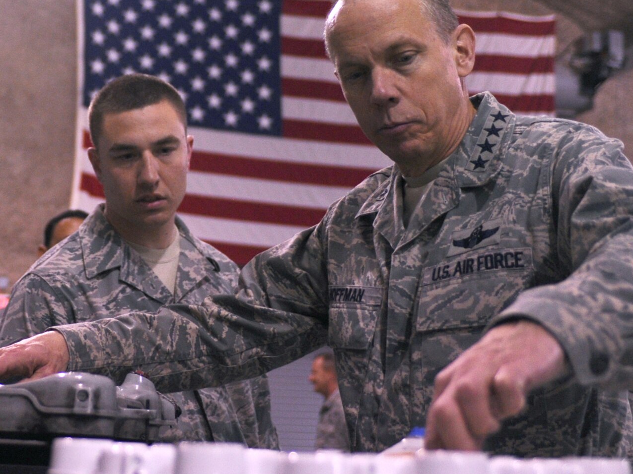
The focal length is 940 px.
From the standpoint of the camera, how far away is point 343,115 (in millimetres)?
7404

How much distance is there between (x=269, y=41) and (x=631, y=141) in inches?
167

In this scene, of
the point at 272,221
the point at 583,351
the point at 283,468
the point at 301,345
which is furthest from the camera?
the point at 272,221

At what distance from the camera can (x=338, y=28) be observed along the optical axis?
4.92 feet

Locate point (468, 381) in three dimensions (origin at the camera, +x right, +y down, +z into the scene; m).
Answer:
(0.13, 0.12, 0.79)

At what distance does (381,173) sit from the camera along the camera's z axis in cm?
170

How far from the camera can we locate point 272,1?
24.9 ft

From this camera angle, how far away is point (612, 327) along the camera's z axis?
863 millimetres

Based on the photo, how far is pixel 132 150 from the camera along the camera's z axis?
7.54 feet

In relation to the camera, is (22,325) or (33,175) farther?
(33,175)

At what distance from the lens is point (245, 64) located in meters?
7.44

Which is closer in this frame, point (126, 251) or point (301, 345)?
point (301, 345)

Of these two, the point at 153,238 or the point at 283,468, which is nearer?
the point at 283,468

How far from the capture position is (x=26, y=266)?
7.94 meters

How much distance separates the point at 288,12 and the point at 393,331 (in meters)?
6.44

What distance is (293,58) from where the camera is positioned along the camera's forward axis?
24.5 ft

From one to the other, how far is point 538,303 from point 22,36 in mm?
8062

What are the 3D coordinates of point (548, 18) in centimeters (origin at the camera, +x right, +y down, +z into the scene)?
(190, -179, 778)

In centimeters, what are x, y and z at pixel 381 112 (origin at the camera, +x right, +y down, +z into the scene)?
(10, -20, 148)

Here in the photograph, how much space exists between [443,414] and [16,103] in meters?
7.92

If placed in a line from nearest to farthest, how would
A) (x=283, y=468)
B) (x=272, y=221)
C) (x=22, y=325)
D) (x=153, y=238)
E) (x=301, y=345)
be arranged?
(x=283, y=468), (x=301, y=345), (x=22, y=325), (x=153, y=238), (x=272, y=221)

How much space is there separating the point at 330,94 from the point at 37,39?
9.06 ft

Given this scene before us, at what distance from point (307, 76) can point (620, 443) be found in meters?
6.34
